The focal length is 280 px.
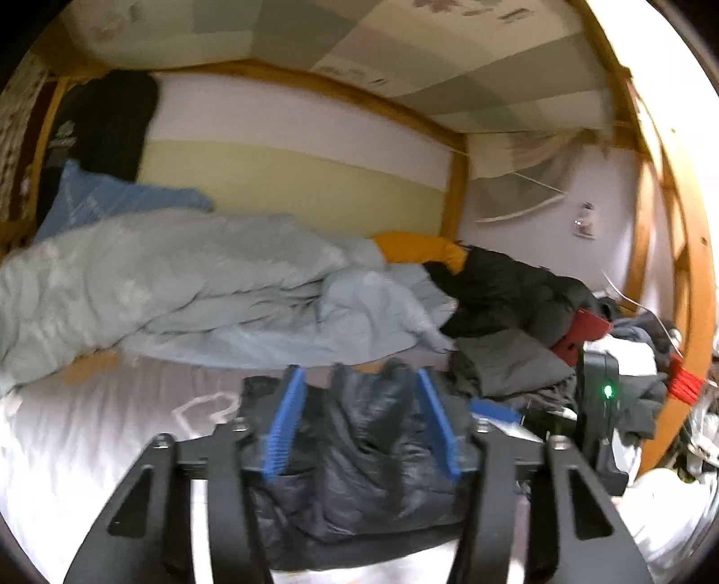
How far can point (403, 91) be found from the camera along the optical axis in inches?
30.80

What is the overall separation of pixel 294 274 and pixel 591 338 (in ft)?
2.823

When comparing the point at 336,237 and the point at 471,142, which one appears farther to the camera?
the point at 471,142

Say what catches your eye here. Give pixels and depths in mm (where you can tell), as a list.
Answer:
- crumpled grey-blue duvet (189, 288): 518 mm
- orange pillow (418, 247): 1115 mm
- black puffer jacket (369, 454)

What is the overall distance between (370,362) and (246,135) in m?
0.902

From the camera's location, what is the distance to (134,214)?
0.515 metres

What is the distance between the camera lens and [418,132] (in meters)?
1.152

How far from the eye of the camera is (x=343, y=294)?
0.727 m

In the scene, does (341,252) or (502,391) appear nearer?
(502,391)

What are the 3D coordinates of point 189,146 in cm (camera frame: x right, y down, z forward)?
(-61.4, -55.6, 74.5)

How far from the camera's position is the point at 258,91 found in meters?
0.780

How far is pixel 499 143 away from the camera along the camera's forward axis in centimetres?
99.8

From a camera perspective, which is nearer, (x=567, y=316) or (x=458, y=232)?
(x=567, y=316)

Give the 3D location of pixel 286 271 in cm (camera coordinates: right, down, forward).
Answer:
(-19.5, -7.6, 71.8)

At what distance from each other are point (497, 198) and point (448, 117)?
0.419 m

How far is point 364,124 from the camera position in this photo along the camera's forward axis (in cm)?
102.4

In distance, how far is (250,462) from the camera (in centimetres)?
6.0

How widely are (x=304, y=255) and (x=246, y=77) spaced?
2.516ft
